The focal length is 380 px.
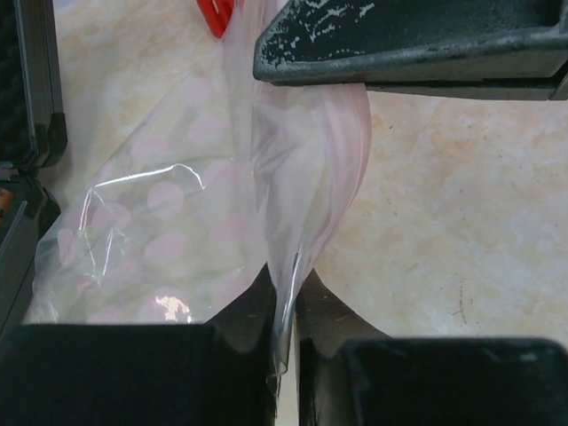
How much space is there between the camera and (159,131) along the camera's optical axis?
15.96 inches

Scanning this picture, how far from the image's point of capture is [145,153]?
39.4cm

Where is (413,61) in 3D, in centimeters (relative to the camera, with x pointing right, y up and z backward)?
(2.9, 3.5, -8.7)

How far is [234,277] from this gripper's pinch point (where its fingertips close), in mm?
184

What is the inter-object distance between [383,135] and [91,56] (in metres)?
0.378

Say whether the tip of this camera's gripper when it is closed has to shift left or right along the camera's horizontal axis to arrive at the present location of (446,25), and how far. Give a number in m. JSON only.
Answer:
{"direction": "right", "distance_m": 0.034}

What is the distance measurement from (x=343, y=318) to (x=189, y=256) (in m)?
0.268

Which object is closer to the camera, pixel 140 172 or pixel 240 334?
pixel 240 334

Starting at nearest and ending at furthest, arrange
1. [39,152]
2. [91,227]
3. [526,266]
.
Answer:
[526,266], [39,152], [91,227]

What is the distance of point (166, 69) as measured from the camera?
453 mm

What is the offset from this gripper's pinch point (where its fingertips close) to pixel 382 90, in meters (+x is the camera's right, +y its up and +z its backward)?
(0.027, 0.056, 0.036)

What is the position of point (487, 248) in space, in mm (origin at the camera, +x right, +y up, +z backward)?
(162, -29, -301)

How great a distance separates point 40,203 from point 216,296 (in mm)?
169

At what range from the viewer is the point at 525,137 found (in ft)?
1.141

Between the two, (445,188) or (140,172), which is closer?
(445,188)

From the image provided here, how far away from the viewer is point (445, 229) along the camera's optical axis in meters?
0.314

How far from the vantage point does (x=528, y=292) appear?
28.1 centimetres

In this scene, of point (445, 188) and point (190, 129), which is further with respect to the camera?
point (190, 129)

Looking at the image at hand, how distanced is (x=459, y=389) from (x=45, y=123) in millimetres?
383

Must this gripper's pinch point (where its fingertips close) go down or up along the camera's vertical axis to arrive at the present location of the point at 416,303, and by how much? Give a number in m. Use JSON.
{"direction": "down", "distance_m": 0.049}

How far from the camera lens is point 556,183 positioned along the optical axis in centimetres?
32.1

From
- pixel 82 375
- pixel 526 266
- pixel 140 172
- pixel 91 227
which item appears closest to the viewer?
pixel 82 375

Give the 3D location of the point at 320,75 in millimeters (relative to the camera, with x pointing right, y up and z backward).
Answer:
(10, 37, -104)

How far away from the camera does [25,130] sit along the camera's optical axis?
13.06 inches

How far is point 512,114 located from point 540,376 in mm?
400

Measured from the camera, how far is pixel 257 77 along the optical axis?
11.4 centimetres

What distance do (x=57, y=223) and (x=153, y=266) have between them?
10.6cm
